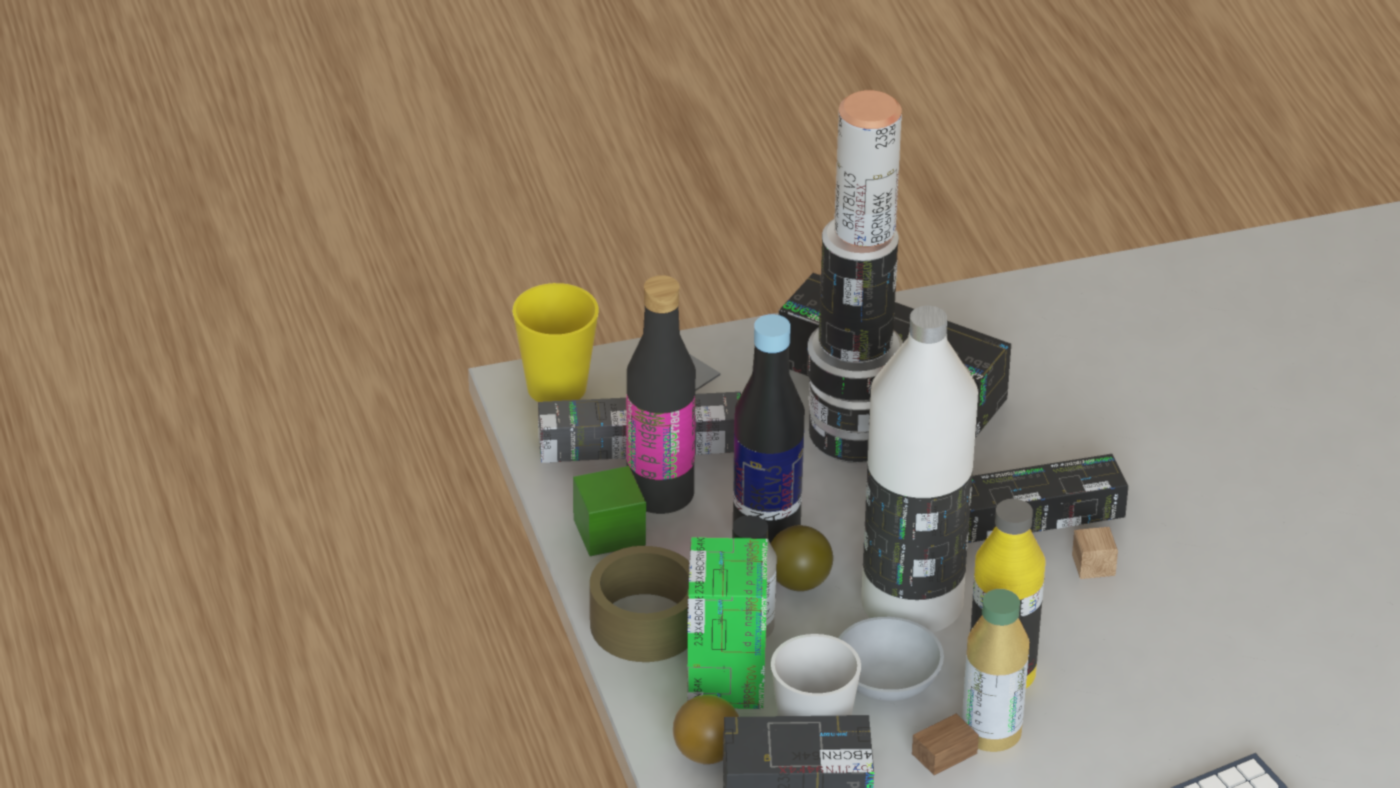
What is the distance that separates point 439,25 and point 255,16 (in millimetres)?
263

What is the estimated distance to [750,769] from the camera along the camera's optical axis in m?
3.292

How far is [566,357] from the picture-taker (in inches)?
146.00

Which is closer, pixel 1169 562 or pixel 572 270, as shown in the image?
pixel 1169 562

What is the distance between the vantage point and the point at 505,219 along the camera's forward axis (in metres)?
5.520

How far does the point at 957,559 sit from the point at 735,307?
6.277ft

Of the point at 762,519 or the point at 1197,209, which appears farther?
the point at 1197,209

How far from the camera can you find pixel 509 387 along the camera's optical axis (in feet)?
12.380

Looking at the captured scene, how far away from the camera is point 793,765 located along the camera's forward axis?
3296 millimetres

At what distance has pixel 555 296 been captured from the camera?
375.0 cm

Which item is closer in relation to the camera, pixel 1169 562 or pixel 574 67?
pixel 1169 562

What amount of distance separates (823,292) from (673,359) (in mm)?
157

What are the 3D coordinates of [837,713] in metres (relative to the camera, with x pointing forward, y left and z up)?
(3.352, -0.111, -0.259)

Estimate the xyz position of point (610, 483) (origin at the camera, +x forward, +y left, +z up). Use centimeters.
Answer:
(359.4, 7.8, -7.8)

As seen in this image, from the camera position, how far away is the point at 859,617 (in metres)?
3.541

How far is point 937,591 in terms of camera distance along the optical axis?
349.8cm

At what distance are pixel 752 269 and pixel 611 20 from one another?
60.4cm

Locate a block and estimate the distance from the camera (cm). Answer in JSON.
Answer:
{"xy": [1094, 552], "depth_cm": 356.2}
